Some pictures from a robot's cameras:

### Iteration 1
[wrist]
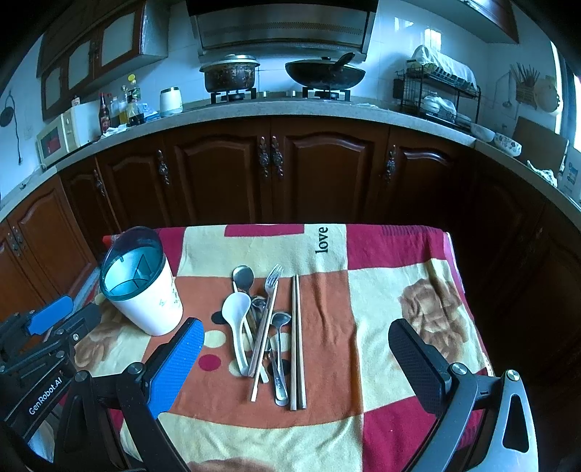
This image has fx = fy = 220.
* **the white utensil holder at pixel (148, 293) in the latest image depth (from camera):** 25 cm
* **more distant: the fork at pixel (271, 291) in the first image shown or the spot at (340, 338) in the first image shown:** the fork at pixel (271, 291) in the first image shown

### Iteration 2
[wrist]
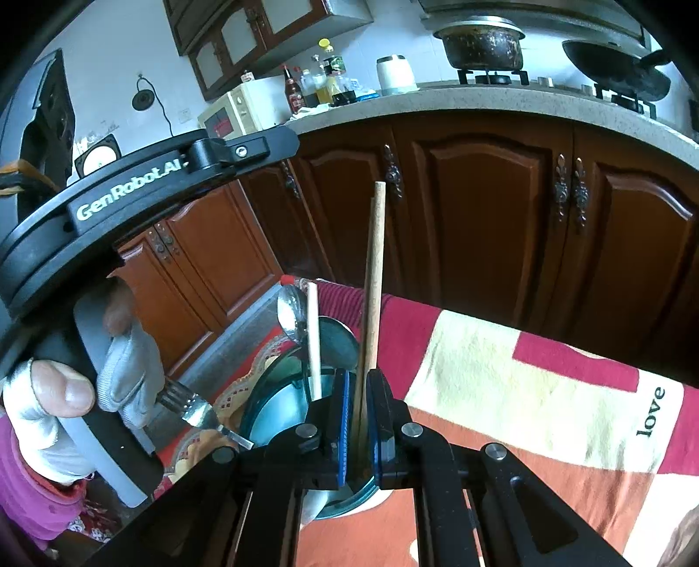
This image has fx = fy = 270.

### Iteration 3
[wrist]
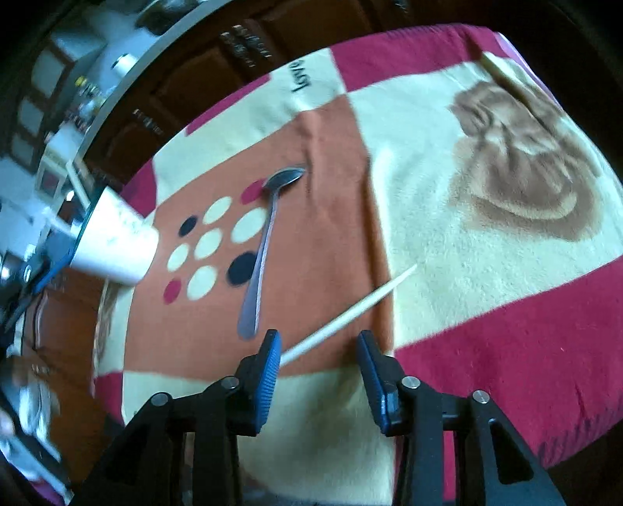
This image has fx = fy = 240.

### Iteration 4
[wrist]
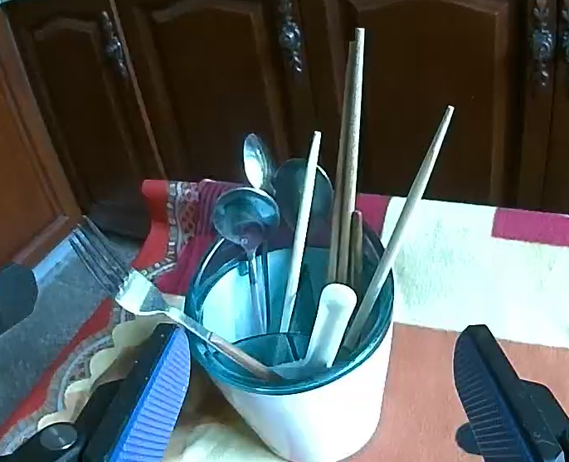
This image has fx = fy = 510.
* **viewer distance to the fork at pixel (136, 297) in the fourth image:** 26 cm
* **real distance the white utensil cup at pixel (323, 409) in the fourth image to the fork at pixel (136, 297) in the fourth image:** 11 cm
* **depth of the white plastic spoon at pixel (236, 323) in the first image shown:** 33 cm
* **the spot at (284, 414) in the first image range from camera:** 23 cm
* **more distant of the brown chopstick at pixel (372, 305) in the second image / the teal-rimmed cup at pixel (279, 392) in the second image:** the teal-rimmed cup
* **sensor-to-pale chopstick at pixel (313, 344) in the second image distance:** 15 cm
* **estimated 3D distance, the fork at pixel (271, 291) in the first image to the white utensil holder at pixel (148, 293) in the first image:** 20 cm
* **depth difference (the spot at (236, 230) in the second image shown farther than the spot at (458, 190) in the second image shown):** 56 cm
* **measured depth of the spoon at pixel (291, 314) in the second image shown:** 17 cm
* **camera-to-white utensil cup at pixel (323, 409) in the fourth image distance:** 26 cm
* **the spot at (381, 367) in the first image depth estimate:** 28 cm
